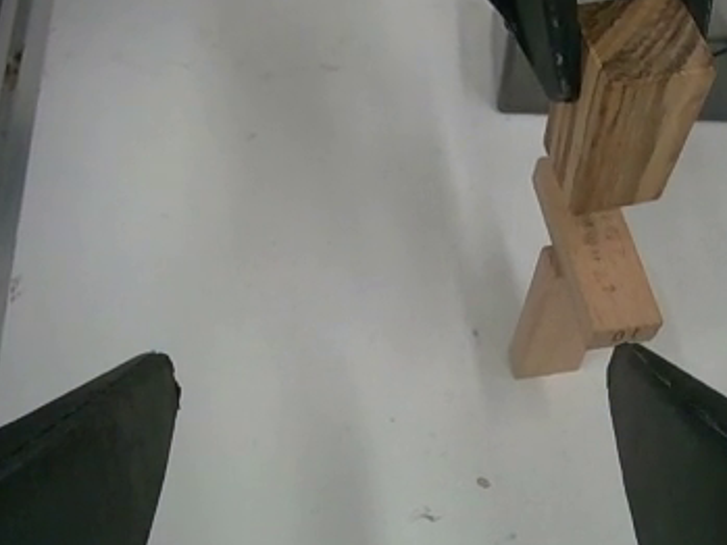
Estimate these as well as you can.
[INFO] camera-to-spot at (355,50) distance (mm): 477
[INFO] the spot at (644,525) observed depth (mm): 126
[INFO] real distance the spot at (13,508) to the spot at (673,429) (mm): 83
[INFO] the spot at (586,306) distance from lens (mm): 269
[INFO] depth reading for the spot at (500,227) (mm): 410
